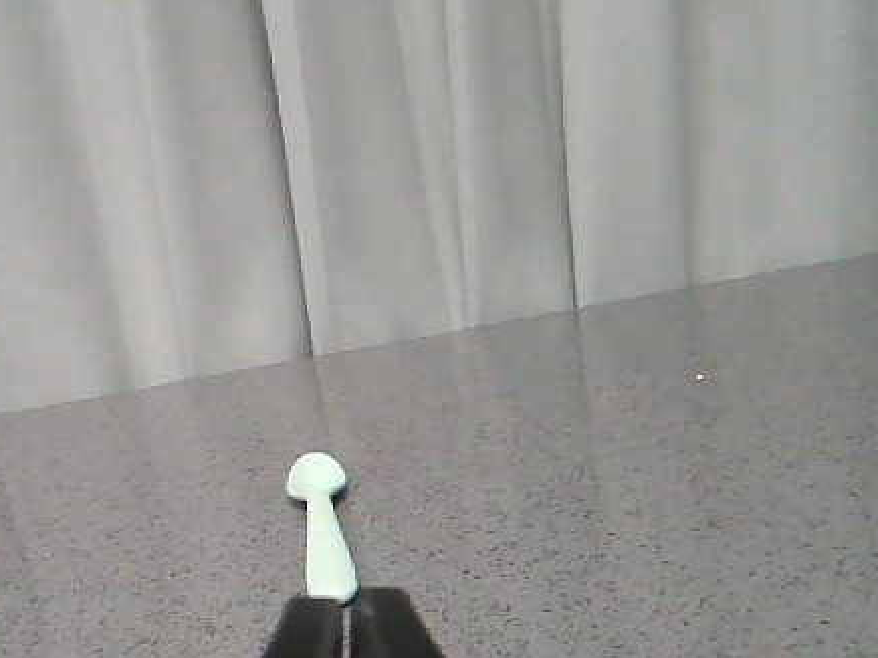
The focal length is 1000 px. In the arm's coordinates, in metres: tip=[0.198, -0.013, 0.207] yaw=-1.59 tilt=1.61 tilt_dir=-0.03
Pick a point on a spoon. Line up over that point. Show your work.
Spoon: at (317, 479)
Going straight down, the gripper lands: below the image
Gap right in the image ≈ -0.023 m
Gap up in the image ≈ 0.383 m
Image right, in the arm's axes = (cos(yaw), sin(yaw)) = (cos(-1.59), sin(-1.59)) = (-0.019, -1.000)
Image up, in the arm's axes = (-sin(yaw), cos(yaw)) = (1.000, -0.019)
Move = gap right × image right + gap up × image up = -0.023 × (-0.019, -1.000) + 0.383 × (1.000, -0.019) = (0.383, 0.016) m
Goal = tip + move = (0.198, -0.013) + (0.383, 0.016) = (0.581, 0.003) m
Length of the move = √(0.383² + 0.016²) = 0.383 m
Already lined up (within 0.02 m)? 0.383 ≥ 0.02, so no
